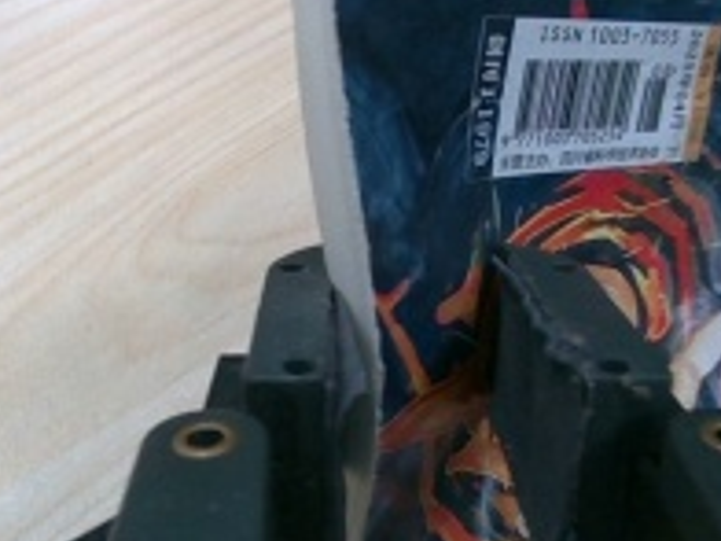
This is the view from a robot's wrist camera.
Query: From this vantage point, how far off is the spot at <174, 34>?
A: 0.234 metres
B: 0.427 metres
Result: A: 0.234 metres
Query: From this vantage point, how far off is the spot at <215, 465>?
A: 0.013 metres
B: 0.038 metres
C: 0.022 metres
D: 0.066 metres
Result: D: 0.066 metres
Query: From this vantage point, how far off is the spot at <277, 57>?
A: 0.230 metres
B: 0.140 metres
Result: A: 0.230 metres
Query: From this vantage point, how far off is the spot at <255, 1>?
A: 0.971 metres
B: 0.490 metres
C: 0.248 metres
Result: C: 0.248 metres
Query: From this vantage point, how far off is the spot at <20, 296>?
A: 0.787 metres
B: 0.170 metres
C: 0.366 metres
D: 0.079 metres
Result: B: 0.170 metres
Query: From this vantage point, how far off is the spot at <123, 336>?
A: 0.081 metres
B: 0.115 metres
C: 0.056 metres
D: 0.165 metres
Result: D: 0.165 metres
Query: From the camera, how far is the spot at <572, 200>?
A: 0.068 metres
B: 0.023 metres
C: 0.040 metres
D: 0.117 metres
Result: D: 0.117 metres
